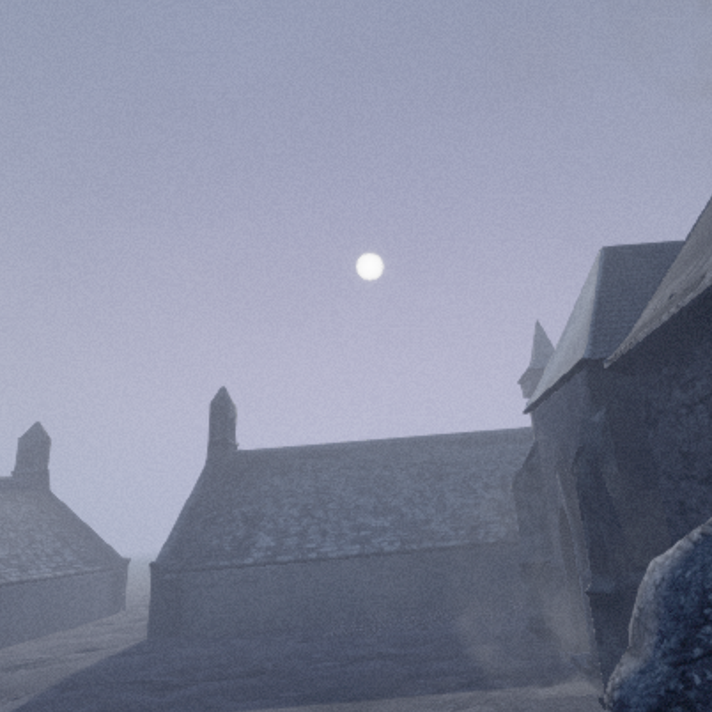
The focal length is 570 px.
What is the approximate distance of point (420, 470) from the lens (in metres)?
32.1

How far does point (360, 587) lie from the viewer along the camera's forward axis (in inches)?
1058

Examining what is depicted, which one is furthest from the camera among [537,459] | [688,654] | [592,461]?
[537,459]

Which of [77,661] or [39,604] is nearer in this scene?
[77,661]

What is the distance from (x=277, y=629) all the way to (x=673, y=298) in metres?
23.2

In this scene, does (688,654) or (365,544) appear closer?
(688,654)

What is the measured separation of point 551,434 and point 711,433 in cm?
865

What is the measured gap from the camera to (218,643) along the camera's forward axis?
24.1m

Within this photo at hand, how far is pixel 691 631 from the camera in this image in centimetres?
433

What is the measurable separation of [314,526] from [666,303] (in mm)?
22760

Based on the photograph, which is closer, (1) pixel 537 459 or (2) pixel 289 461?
(1) pixel 537 459

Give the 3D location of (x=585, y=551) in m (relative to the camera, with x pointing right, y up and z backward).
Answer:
(6.28, -5.31, -15.09)

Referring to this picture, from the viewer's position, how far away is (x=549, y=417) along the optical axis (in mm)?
17729

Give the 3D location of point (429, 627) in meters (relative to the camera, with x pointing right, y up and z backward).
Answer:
(3.06, -10.94, -22.98)

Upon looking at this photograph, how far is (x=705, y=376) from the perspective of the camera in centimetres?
913

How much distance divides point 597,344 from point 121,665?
20.2 m

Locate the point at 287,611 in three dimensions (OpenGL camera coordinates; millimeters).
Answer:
(-3034, -11835, -26935)

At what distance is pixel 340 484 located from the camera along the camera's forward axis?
31764 millimetres

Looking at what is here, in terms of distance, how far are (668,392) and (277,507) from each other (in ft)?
78.1

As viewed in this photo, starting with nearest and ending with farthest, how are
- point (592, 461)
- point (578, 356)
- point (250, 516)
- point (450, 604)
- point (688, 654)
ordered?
point (688, 654) → point (592, 461) → point (578, 356) → point (450, 604) → point (250, 516)

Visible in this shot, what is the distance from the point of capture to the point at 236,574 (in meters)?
27.6

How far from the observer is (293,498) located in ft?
103

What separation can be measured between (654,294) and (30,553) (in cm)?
3508
